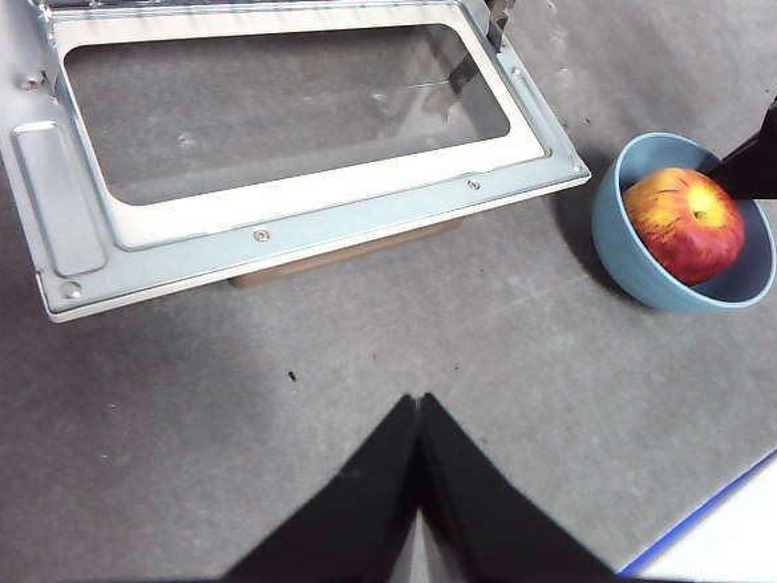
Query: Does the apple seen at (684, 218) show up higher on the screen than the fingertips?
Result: Yep
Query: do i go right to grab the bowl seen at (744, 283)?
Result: Yep
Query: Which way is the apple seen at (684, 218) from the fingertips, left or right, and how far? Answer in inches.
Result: Right 6.0 in
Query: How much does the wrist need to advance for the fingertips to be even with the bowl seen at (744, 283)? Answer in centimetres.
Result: ~23.8 cm
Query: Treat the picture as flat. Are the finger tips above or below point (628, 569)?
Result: Above
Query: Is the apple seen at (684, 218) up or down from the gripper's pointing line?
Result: Down
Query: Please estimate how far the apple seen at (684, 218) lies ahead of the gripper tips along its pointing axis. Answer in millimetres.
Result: ~233 mm
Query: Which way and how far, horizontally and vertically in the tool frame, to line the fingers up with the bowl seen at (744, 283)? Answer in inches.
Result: Right 7.8 in; down 2.7 in
